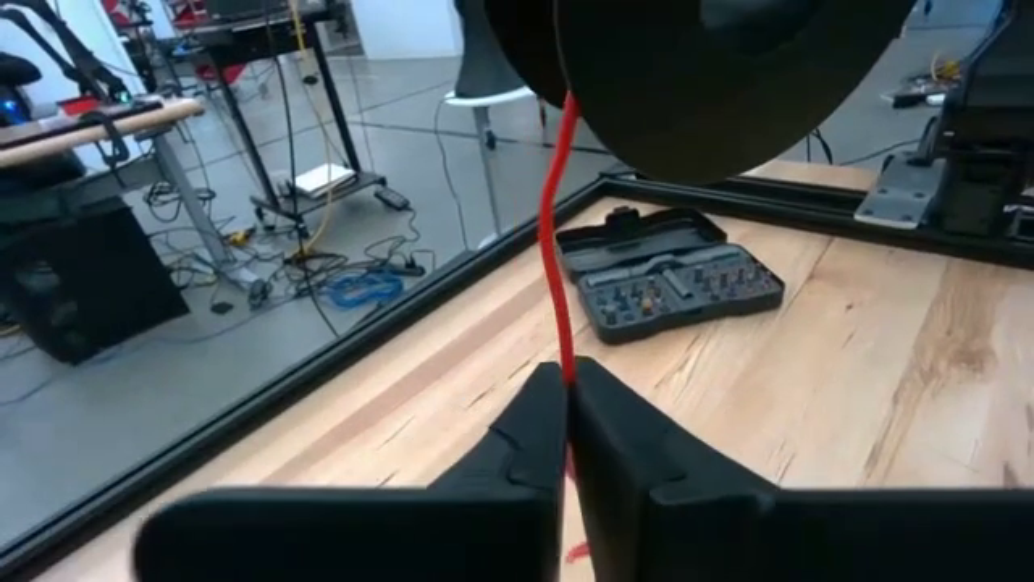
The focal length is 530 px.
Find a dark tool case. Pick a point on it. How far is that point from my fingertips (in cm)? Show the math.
Where the fingertips would meet: pixel (569, 387), depth ~ 11.0 cm
Dark tool case: pixel (663, 277), depth ~ 45.9 cm
Ahead = object depth - fingertip depth = 45.9 - 11.0 = 34.9 cm
Right of the fingertips ~ 11.4 cm
Down from the fingertips ~ -3.5 cm
Distance = sqrt(ahead**2 + right**2 + down**2) = sqrt(34.9**2 + 11.4**2 + (-3.5)**2) = 36.9 cm
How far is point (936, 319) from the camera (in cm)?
38.9
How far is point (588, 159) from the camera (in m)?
2.983
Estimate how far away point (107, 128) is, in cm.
178.3
